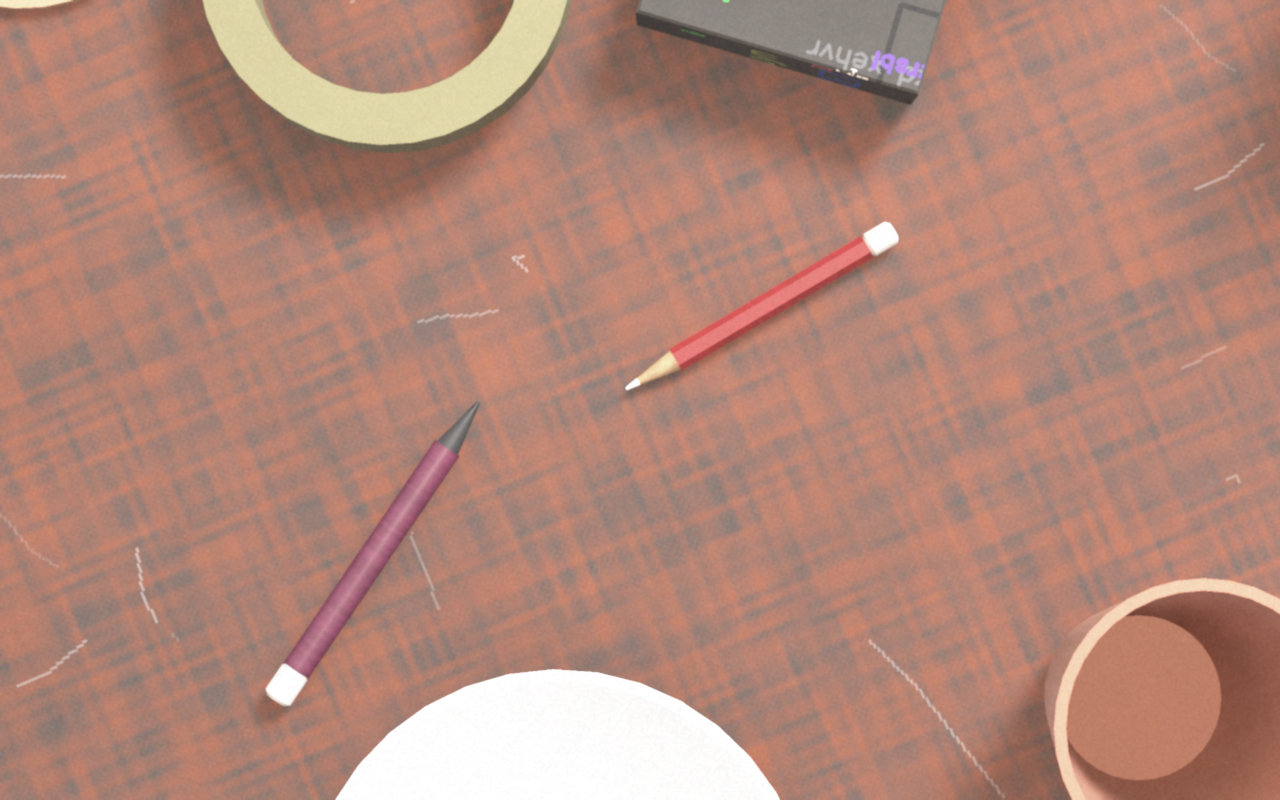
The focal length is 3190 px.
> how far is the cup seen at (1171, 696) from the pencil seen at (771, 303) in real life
15.9 cm.
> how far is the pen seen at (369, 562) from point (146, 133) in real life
13.8 cm.
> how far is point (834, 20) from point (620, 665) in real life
19.1 cm.
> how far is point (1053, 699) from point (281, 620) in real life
22.6 cm.
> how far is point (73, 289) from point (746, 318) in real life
19.2 cm.
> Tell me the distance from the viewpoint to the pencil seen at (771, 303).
90.2 cm.
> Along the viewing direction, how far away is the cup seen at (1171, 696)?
90.2 cm.
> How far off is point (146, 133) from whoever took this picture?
91.0 cm.
